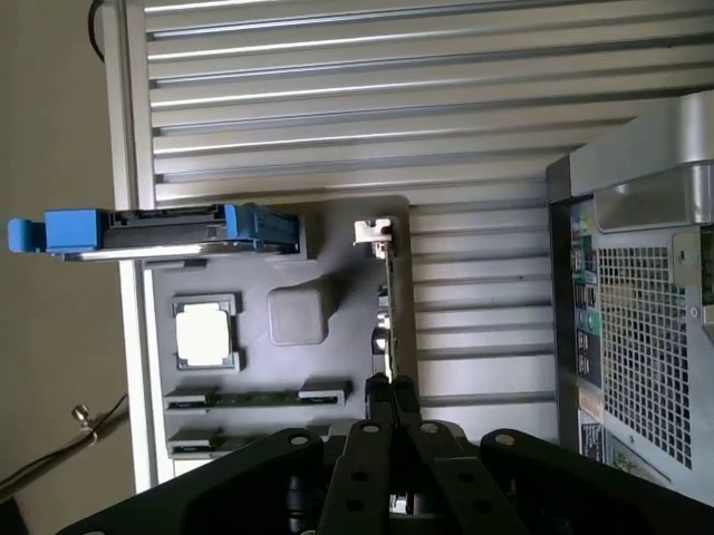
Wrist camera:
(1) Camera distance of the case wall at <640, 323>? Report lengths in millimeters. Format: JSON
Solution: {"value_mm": 248}
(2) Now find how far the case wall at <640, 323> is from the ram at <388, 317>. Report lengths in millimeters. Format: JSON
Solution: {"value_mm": 145}
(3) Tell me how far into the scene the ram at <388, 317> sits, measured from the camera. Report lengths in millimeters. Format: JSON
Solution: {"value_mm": 279}
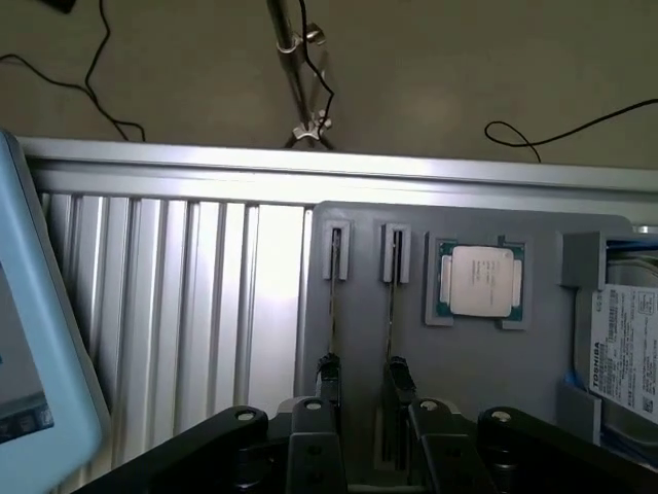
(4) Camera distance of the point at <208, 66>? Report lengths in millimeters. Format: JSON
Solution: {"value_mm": 1164}
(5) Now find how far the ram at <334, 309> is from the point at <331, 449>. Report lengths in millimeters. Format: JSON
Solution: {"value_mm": 174}
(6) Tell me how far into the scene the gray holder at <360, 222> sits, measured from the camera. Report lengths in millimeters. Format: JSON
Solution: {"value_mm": 260}
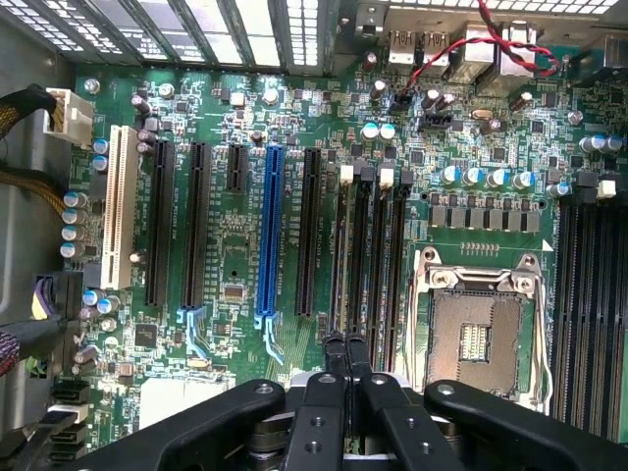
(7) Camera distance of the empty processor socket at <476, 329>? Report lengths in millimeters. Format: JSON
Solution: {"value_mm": 212}
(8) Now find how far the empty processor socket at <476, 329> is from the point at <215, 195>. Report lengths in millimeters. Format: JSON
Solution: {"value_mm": 162}
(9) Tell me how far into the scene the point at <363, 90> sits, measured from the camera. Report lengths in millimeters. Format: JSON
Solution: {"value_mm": 215}
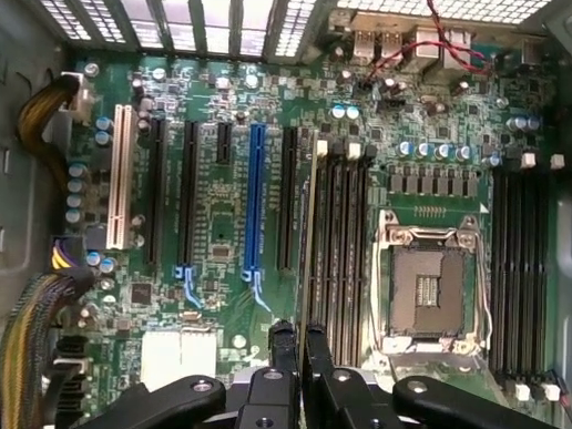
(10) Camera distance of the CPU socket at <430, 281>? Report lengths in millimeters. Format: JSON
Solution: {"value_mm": 289}
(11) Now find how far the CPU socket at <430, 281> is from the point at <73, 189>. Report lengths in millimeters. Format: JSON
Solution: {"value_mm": 231}
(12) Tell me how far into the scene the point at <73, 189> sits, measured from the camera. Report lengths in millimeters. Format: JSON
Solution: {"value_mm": 252}
